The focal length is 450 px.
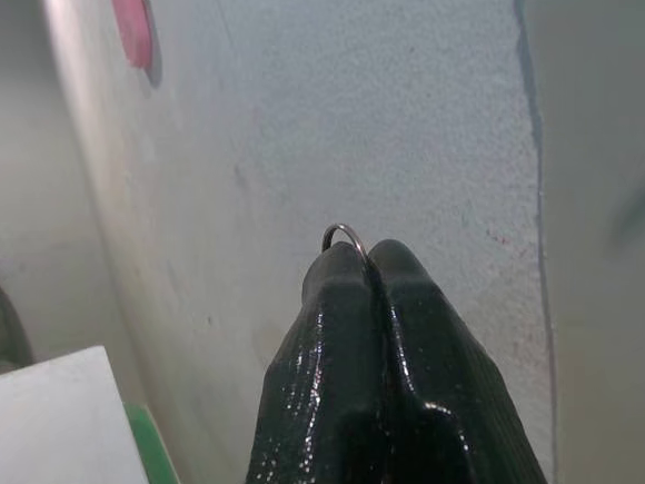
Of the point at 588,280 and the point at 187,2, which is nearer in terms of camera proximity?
the point at 588,280

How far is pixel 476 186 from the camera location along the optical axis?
0.142 meters

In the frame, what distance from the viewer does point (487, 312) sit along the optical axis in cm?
15.3

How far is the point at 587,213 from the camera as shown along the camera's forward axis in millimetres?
112

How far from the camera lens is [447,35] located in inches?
5.35

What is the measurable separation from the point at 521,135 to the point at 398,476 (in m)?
0.098

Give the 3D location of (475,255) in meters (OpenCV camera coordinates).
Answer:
(0.051, 0.005, 0.150)

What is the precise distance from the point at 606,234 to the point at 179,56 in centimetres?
37.5

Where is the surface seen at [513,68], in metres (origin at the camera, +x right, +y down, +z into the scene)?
(0.051, -0.047, 0.120)

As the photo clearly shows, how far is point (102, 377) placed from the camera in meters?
0.767

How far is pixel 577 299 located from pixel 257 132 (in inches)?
8.33

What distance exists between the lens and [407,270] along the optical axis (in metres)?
0.081

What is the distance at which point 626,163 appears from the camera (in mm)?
100

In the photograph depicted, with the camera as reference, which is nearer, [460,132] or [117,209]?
[460,132]

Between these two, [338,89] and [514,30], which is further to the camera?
[338,89]

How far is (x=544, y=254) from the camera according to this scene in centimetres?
12.7

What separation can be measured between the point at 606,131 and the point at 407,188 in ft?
0.252
